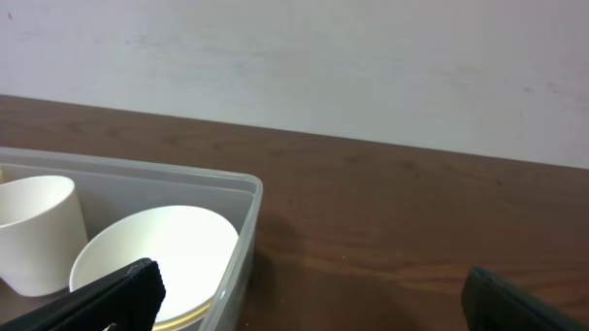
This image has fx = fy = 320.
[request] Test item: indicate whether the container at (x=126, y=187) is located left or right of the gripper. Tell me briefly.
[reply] Should be left.
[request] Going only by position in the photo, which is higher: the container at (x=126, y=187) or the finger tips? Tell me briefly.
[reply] In the photo, the container at (x=126, y=187) appears higher than the finger tips.
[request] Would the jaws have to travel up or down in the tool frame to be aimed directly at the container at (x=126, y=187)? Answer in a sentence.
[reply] Shift down.
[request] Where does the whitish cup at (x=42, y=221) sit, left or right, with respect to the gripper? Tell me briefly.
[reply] Going by the photo, left.
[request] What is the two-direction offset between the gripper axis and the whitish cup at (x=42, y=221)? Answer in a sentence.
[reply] Move 200 mm left and 59 mm down.
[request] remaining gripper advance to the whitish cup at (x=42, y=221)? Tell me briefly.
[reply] Roughly 124 mm.
